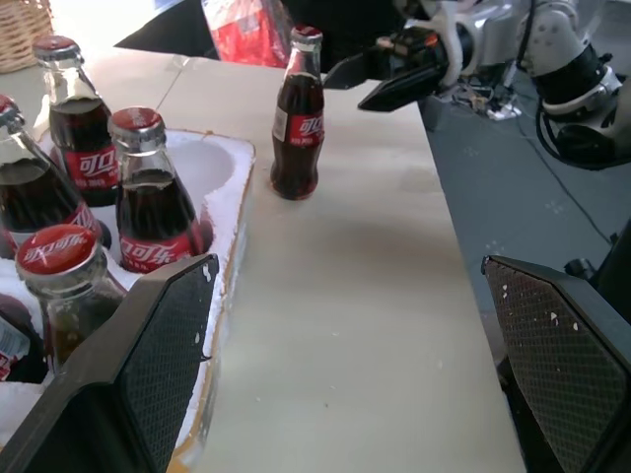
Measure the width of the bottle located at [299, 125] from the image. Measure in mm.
roughly 46 millimetres
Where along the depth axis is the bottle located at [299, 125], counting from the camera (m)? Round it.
roughly 0.38 metres
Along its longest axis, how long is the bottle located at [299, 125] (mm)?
roughly 173 millimetres
